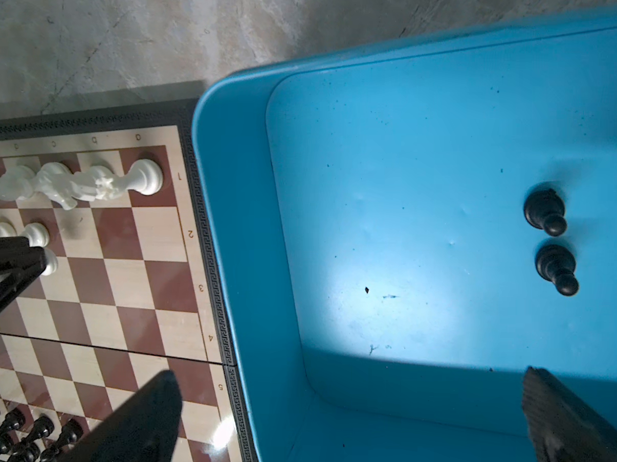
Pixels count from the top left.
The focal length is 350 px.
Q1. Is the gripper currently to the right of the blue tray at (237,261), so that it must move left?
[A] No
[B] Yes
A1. B

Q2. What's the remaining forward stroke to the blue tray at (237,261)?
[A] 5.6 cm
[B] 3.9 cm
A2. A

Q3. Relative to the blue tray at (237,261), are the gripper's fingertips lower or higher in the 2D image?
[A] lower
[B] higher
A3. A

